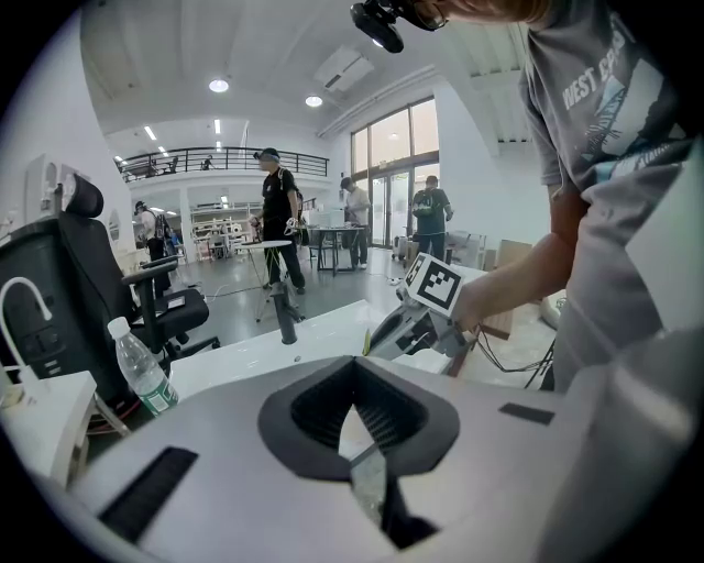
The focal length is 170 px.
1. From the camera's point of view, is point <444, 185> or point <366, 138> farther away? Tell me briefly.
Point <366, 138>, it's more distant.
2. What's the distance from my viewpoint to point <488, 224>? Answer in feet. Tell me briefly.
Point <488, 224> sits about 8.8 feet away.
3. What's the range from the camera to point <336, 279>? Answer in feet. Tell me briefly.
Somewhere near 8.2 feet.
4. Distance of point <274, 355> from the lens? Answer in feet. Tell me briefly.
I'd estimate 1.3 feet.
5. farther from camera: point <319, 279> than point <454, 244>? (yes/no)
no
